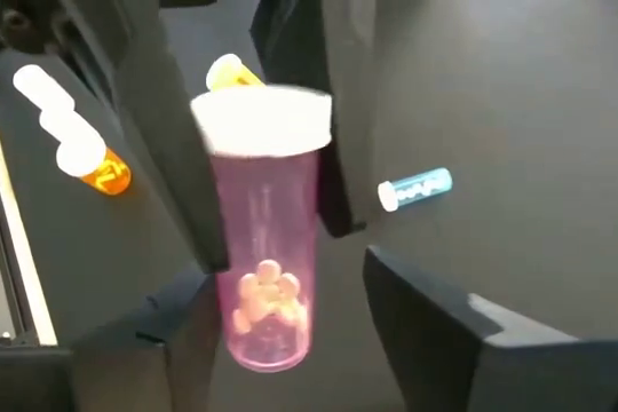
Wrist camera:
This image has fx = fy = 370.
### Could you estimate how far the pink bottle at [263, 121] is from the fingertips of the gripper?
The gap is 6.0 centimetres.

